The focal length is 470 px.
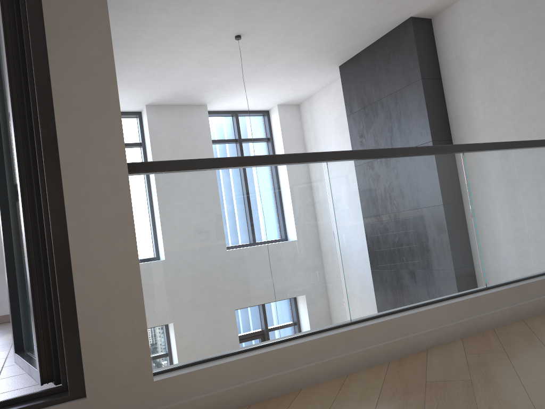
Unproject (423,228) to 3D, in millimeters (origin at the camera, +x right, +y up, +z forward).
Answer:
(870, -139, 2711)

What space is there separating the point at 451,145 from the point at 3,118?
2514 millimetres

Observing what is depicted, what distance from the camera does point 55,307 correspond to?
1857mm

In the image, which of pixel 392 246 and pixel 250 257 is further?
pixel 392 246

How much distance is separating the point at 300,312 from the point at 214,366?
20.4 inches

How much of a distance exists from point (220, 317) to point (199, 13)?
3.55 meters

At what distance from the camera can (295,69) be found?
21.9ft

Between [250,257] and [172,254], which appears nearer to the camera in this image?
[172,254]

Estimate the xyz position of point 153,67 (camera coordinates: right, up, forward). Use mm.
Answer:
(-1480, 1706, 5874)

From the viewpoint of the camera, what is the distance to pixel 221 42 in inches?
214

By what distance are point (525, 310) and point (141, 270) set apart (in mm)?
2262

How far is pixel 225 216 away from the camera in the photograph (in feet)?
7.20

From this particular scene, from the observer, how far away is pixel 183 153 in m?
7.46

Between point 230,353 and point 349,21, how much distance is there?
14.4 feet

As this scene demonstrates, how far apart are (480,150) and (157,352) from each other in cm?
227

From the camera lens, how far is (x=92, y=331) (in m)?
1.80

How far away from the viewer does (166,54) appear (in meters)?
5.54

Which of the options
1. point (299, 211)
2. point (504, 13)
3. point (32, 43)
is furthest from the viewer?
point (504, 13)

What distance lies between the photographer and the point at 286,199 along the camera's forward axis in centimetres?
235

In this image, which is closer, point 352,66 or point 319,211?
point 319,211

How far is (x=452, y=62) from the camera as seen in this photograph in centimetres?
540

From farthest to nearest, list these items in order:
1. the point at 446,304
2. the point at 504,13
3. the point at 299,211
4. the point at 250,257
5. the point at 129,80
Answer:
the point at 129,80 → the point at 504,13 → the point at 446,304 → the point at 299,211 → the point at 250,257

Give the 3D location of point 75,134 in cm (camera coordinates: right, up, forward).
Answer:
(-78, 28, 187)
